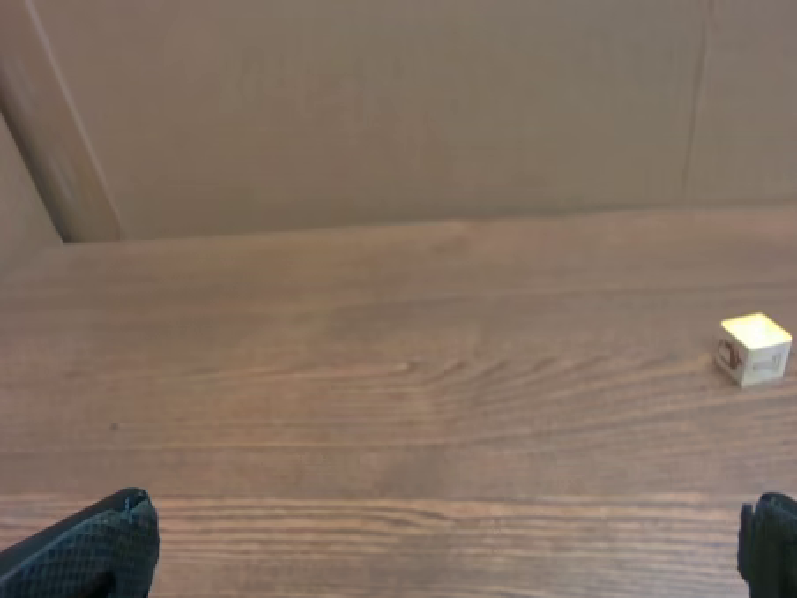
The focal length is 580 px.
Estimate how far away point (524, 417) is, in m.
0.350
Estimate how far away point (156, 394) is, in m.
0.409
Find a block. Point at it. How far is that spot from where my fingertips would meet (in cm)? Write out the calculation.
Where the fingertips would meet: pixel (440, 522), depth ≈ 9.5 cm
Block: pixel (752, 351), depth ≈ 33.9 cm
Forward = object depth - fingertip depth = 33.9 - 9.5 = 24.4 cm
Right of the fingertips ≈ 18.3 cm
Down from the fingertips ≈ -1.4 cm
Distance = sqrt(forward^2 + right^2 + down^2) = sqrt(24.4^2 + 18.3^2 + (-1.4)^2) = 30.5 cm
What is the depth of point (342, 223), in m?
0.652
